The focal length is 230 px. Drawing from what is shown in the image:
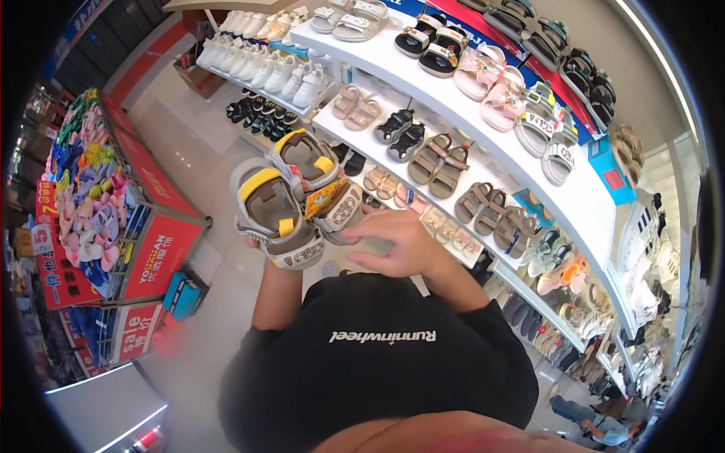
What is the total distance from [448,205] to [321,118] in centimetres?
55.7

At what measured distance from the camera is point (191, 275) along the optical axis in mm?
1402

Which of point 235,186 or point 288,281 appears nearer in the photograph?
point 235,186

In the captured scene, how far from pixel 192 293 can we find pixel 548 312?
237.5cm

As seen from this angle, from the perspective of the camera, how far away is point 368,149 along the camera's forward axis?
2.522 feet

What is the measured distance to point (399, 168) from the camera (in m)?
0.76

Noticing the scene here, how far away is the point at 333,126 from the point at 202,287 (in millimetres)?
1563

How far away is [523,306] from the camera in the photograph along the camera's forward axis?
4.019 ft

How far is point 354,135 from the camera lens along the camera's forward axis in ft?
2.56

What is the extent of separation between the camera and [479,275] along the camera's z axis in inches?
48.40

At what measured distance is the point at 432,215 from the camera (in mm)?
1126

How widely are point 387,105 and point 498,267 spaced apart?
0.85 metres

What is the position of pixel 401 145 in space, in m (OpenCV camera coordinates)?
(0.131, -0.271, 0.736)

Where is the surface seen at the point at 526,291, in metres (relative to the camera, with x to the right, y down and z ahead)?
(0.848, 0.333, 0.943)

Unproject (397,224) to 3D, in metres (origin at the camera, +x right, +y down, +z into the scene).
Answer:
(0.041, -0.003, 0.273)

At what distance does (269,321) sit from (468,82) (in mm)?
587

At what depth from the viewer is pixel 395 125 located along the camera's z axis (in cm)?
73.3

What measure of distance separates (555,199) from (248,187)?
1.750 ft

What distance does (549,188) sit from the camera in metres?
0.35
